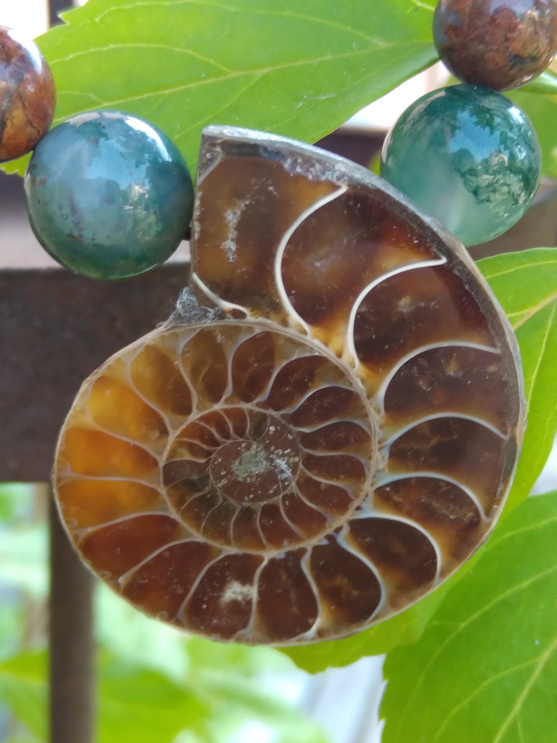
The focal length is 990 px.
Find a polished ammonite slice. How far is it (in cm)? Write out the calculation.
Location: (295, 409)
Edges: (199, 632), (392, 190)
Size in pixels = √((392 − 199)² + (632 − 190)²) = 482 px
True size ≈ 2.9 cm
Distance from the camera = focal length × true size / size in pixels = 990 × 2.9 / 482 = 6.0 cm
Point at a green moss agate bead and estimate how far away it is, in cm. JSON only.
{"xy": [108, 195], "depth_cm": 5.6}
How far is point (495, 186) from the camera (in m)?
0.06
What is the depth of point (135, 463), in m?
0.06
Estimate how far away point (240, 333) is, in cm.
5.8
